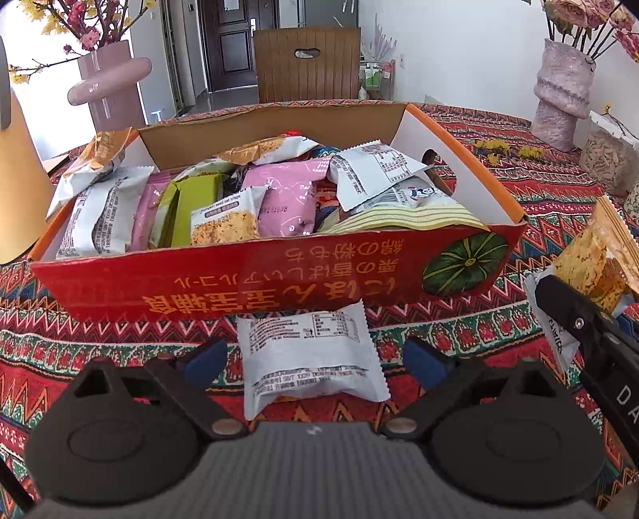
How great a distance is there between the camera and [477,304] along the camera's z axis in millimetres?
190

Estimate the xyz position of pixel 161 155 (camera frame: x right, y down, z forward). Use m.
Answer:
(-0.188, -0.134, 0.311)

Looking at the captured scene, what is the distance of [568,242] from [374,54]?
230.2cm

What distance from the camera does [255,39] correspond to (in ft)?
2.77

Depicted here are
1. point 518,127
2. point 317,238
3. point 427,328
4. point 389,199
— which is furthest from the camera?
point 518,127

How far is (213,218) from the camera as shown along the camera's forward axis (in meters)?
0.19

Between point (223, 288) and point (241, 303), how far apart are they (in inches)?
0.65

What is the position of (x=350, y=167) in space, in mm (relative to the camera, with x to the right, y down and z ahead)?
(22, -63, 184)

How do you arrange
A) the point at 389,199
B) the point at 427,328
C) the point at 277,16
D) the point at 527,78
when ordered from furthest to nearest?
the point at 277,16 → the point at 527,78 → the point at 427,328 → the point at 389,199

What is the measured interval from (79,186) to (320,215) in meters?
0.17

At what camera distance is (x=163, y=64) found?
7.557 ft

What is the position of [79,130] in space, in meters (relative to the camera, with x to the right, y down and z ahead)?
(-2.143, -1.230, 1.860)

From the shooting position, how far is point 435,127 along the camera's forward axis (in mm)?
248

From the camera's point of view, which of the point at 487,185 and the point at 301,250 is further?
the point at 487,185

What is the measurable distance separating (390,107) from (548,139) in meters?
0.44

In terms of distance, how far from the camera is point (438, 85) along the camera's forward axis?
45.24 inches

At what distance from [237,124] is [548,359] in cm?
36.5

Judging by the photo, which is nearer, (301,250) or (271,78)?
(301,250)

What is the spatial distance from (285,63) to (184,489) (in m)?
1.17

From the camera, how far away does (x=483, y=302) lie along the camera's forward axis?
19.1cm

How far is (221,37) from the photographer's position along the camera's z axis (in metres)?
3.29

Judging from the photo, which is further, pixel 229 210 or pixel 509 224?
pixel 229 210

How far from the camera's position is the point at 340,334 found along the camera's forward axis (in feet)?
0.51
